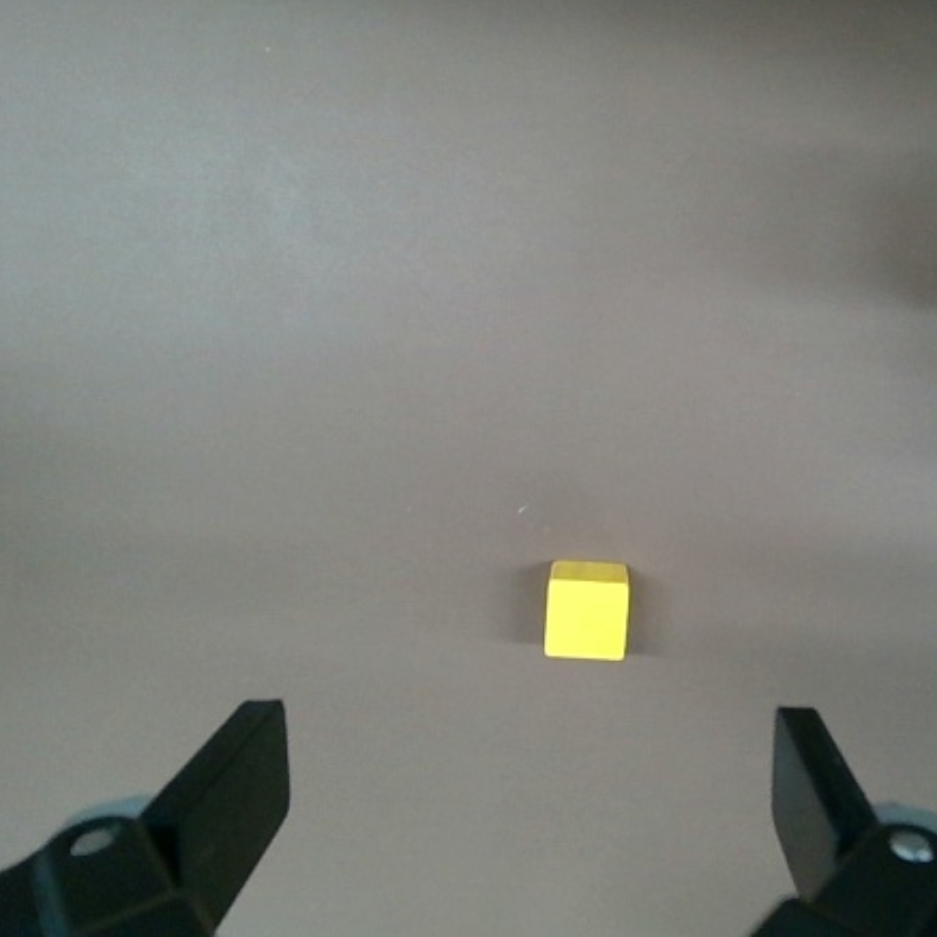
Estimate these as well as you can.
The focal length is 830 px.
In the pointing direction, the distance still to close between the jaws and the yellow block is 34 cm.
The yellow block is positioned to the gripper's right.
